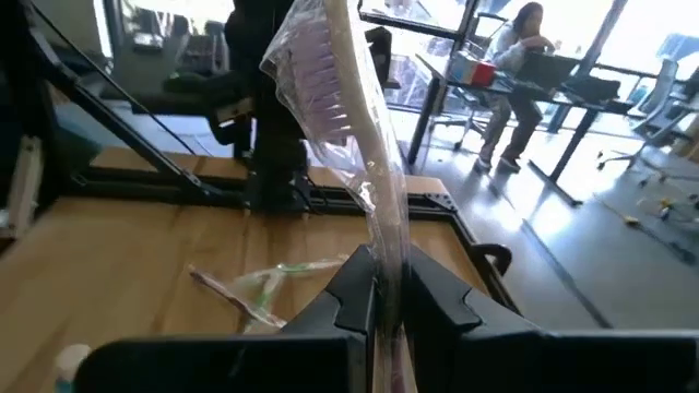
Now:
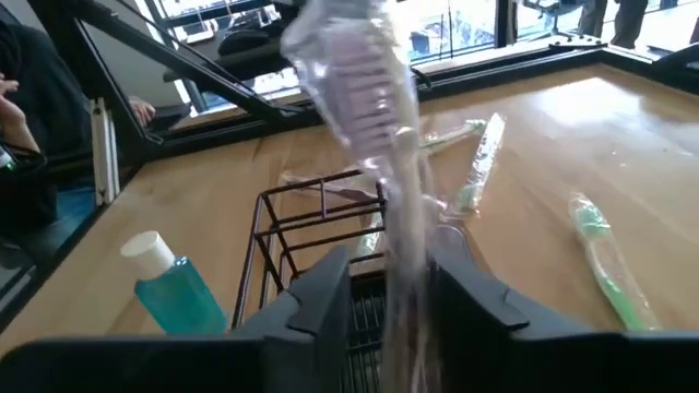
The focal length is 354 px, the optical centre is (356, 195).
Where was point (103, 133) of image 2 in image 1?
[28, 170]
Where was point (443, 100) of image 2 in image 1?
[332, 219]
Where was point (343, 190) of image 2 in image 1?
[232, 298]
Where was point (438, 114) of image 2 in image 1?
[325, 233]
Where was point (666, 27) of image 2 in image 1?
[544, 150]
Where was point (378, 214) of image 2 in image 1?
[250, 326]
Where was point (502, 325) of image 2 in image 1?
on the gripper
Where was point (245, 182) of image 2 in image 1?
[155, 257]
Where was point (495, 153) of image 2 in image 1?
hidden
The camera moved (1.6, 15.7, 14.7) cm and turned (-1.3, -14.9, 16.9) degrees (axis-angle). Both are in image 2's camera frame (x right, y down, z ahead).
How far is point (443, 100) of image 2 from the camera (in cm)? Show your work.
Match in image 1: (332, 219)
Lens distortion: small
Corrected for the turn = (332, 219) rotated by (1.3, 14.9, -16.9) degrees = (431, 204)
Parallax in y = 204 - 100 = 104 px
Pixels from centre = 204 - 195 = 9 px
Depth = (focal length * move down - pixels from centre * move ahead) / parallax = (354 * 15.7 - 9 * 14.7) / 104 = (5557.8 - 132.3) / 104 = 5425.5 / 104 = 52.2 cm
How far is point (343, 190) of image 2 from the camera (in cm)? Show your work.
Match in image 1: (232, 298)
Lens distortion: small
Corrected for the turn = (232, 298) rotated by (1.3, 14.9, -16.9) degrees = (360, 302)
Parallax in y = 302 - 190 = 112 px
Pixels from centre = 302 - 195 = 107 px
Depth = (focal length * move down - pixels from centre * move ahead) / parallax = (354 * 15.7 - 107 * 14.7) / 112 = (5557.8 - 1572.9) / 112 = 3984.9 / 112 = 35.6 cm
